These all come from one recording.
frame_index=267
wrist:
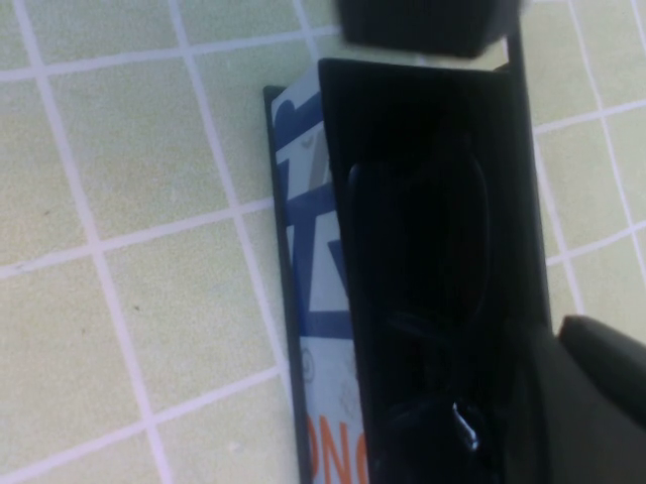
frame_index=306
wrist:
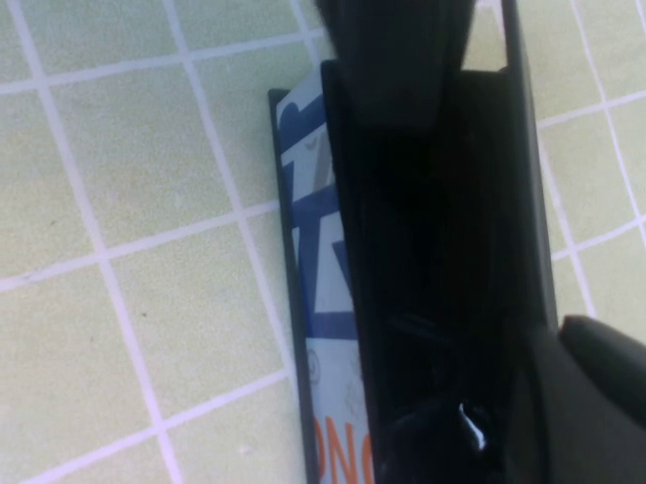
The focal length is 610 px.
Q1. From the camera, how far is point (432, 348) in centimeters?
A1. around 14.8 centimeters

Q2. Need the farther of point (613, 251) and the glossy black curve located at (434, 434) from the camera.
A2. point (613, 251)

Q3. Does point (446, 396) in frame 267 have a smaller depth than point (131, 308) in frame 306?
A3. yes

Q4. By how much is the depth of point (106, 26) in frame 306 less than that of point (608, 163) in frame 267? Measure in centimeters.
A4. 7.1 centimeters

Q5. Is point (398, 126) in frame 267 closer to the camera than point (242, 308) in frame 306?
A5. yes

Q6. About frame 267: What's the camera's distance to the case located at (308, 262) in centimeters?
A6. around 15.7 centimeters

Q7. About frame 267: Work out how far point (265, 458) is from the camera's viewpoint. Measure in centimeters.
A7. around 17.3 centimeters

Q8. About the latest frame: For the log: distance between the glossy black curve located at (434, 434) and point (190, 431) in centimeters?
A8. around 6.7 centimeters

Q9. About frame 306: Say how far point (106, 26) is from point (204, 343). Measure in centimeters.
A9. around 9.1 centimeters

